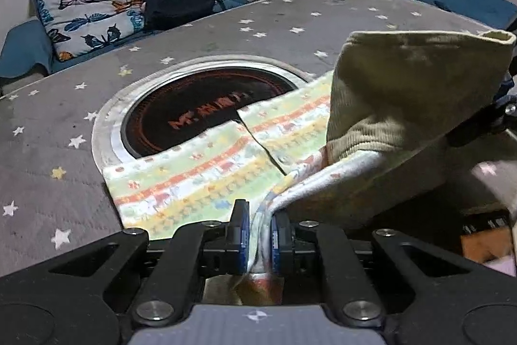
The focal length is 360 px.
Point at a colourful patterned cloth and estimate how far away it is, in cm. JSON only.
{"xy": [189, 183], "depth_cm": 33.5}
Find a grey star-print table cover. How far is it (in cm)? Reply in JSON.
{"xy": [6, 189], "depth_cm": 35.1}
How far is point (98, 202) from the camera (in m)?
0.329
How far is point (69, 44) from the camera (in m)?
1.576
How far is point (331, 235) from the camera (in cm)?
10.1
